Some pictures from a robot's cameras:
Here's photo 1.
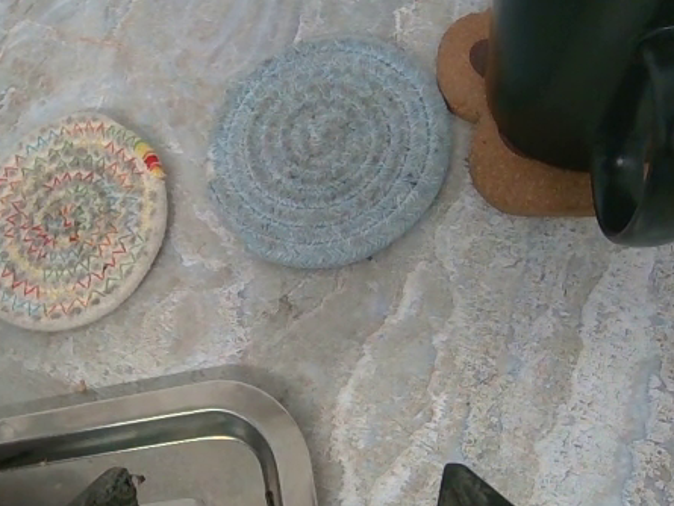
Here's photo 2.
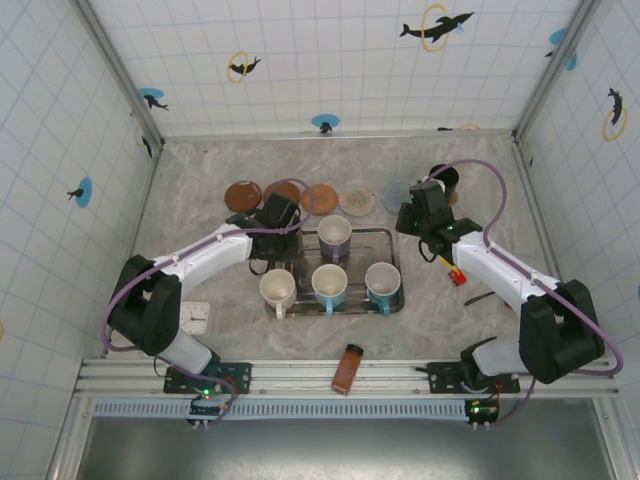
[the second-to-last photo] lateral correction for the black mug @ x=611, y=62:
right: 8.7 centimeters
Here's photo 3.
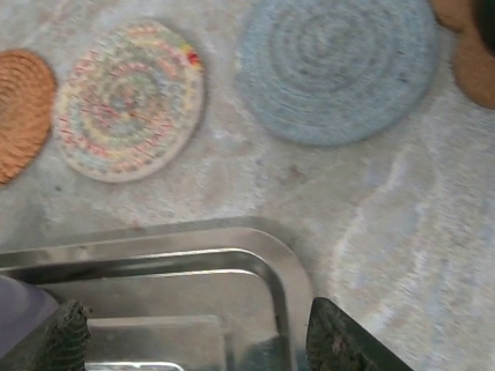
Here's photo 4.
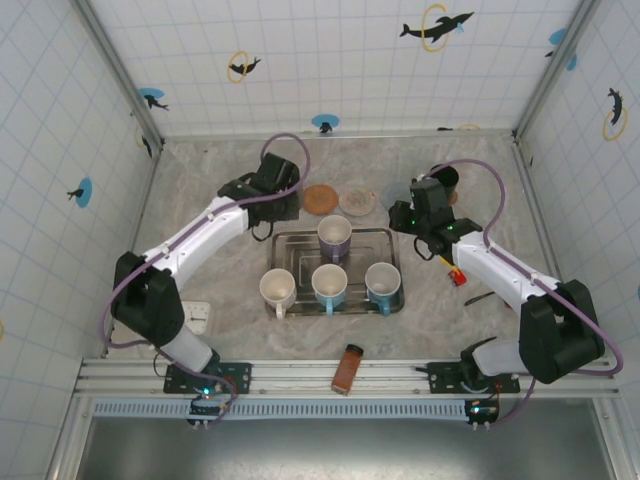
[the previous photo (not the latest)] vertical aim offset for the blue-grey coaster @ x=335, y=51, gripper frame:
up: 2.0 centimeters
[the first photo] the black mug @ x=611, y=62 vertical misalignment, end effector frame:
up: 5.7 centimeters
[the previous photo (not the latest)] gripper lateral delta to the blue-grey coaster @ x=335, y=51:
right: 7.4 centimeters
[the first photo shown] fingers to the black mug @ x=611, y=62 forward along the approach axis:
9.9 centimeters
